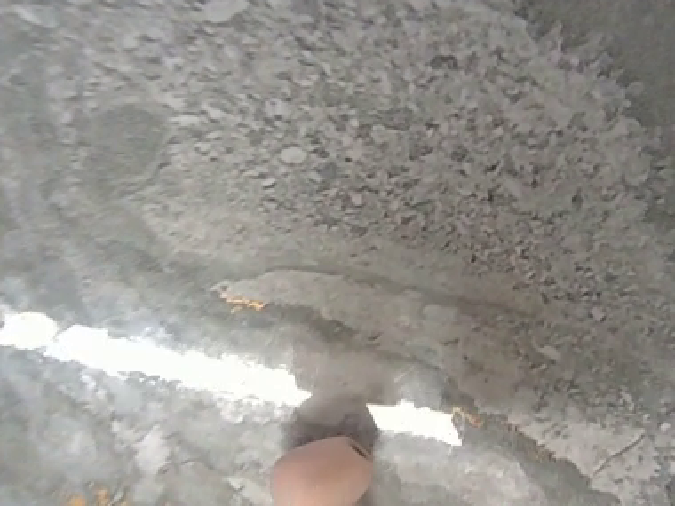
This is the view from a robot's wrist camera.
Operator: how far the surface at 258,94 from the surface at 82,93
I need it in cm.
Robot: 2.4 cm
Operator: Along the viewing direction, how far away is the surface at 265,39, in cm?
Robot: 9.4 cm
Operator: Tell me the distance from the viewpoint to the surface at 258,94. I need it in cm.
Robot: 9.7 cm
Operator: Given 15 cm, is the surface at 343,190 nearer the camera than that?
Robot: yes
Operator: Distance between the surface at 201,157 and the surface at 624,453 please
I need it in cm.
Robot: 8.1 cm
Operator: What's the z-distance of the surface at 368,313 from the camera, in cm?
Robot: 10.5 cm
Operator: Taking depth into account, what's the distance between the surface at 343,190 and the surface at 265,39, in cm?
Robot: 2.2 cm
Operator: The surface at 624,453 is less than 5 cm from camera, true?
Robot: no
